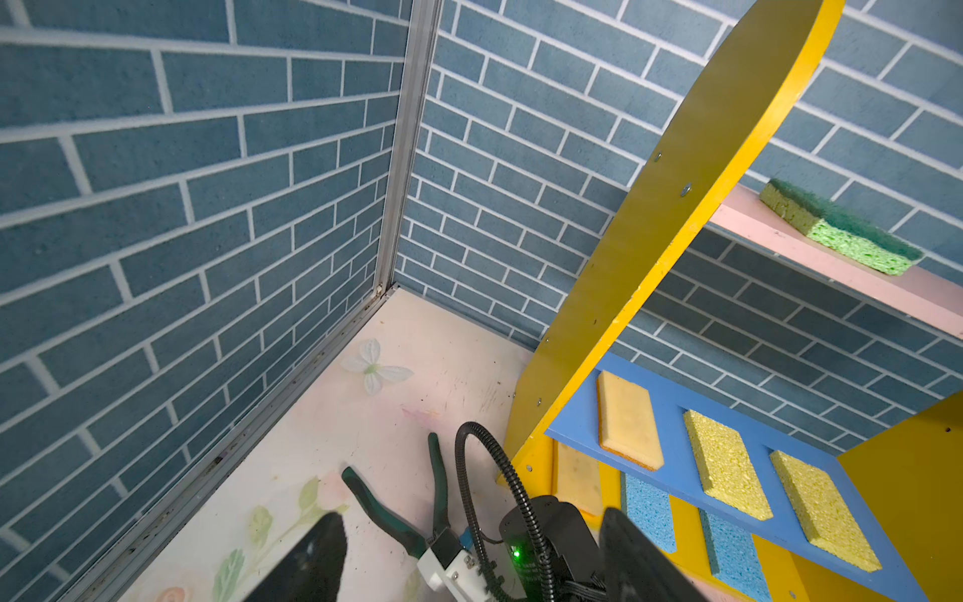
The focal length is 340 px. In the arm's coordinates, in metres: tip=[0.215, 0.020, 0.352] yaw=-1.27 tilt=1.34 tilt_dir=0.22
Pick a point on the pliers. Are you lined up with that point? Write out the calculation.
Pliers: pixel (384, 516)
Going straight down, the gripper lands: below the picture
Error right in the picture ≈ 0.015 m
Error up in the picture ≈ 0.132 m
Picture right, in the arm's axes = (cos(yaw), sin(yaw)) = (cos(-1.27), sin(-1.27)) = (0.296, -0.955)
Picture up, in the arm's axes = (-sin(yaw), cos(yaw)) = (0.955, 0.296)
Move = error right · picture right + error up · picture up = 0.015 · (0.296, -0.955) + 0.132 · (0.955, 0.296) = (0.131, 0.025) m
Goal = tip + move = (0.215, 0.020) + (0.131, 0.025) = (0.346, 0.045) m
Length of the move = √(0.131² + 0.025²) = 0.133 m
Lined up (within 0.02 m)? 0.133 ≥ 0.02, so no
